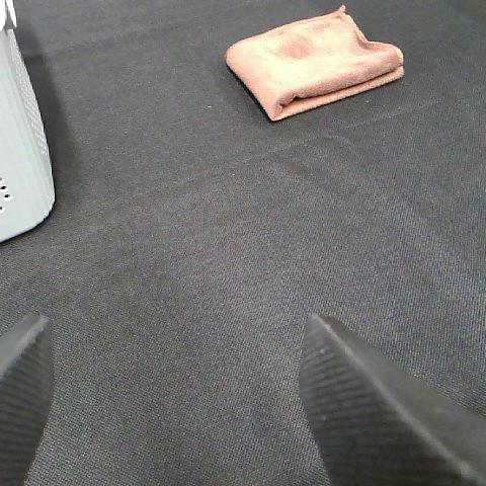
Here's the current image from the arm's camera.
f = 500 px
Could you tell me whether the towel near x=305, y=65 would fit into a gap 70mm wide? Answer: Nope.
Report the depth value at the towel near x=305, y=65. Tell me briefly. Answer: The camera is 576mm from the towel near x=305, y=65.
